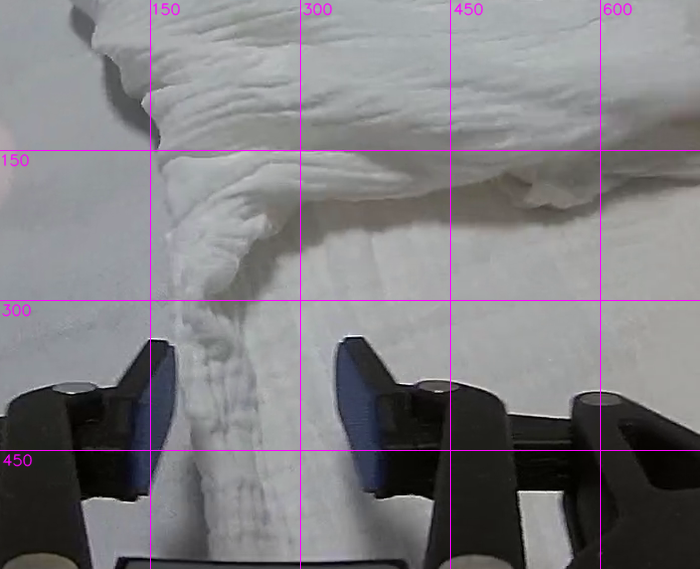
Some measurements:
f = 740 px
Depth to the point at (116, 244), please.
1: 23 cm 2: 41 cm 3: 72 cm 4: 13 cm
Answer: 1
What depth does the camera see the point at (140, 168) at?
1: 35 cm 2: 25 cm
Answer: 2
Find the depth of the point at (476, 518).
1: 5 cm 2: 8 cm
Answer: 2
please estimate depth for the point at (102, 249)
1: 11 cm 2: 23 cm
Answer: 2
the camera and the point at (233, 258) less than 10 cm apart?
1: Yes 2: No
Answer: 2
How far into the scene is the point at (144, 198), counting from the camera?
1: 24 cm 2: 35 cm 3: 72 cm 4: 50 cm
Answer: 1
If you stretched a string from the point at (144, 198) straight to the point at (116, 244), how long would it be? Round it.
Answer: 2 cm
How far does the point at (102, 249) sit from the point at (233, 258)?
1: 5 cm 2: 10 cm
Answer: 1
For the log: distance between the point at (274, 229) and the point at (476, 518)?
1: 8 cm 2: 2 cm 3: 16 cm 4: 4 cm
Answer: 3
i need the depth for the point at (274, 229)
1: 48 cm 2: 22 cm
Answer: 2
